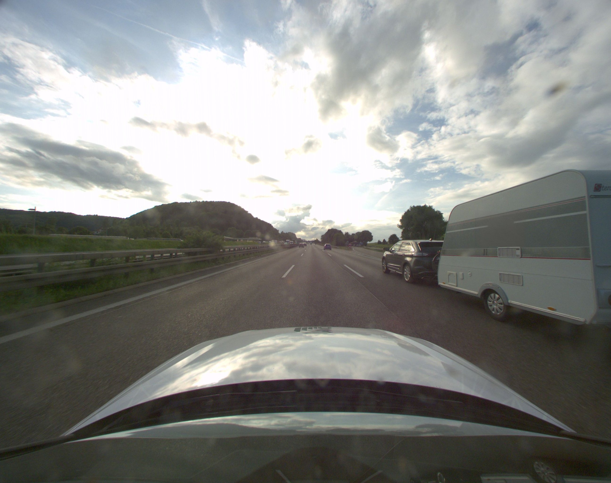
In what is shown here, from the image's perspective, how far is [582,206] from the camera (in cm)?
299

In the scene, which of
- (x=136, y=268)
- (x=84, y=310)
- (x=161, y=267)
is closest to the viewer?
(x=84, y=310)

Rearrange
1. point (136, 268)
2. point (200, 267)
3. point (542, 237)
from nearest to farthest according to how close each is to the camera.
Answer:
1. point (542, 237)
2. point (136, 268)
3. point (200, 267)

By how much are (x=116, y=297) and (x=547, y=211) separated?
32.7 feet

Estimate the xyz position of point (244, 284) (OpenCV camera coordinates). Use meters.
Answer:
(-2.48, 1.64, 8.64)

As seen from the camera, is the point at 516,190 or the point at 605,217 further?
the point at 516,190

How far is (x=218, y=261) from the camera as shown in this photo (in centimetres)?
1589

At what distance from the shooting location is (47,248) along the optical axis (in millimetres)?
24084

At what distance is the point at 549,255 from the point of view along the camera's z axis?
3357 mm

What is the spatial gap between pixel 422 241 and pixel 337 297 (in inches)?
148

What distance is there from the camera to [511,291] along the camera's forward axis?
407 centimetres

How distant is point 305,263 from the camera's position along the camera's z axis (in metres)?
17.2

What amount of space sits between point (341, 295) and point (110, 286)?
7.23m

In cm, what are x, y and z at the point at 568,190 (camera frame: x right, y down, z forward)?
(355, -67, 314)

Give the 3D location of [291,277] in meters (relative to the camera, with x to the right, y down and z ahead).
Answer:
(-0.79, 1.66, 10.18)

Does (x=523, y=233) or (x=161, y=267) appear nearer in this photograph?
(x=523, y=233)

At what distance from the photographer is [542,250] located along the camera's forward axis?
11.4 feet

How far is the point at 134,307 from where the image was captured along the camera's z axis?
5645 mm

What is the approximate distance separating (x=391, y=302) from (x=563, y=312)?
9.93ft

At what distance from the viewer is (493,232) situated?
4453 mm

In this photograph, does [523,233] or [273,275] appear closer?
[523,233]

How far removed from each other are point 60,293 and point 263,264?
37.2 feet

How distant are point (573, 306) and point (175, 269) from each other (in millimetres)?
12841
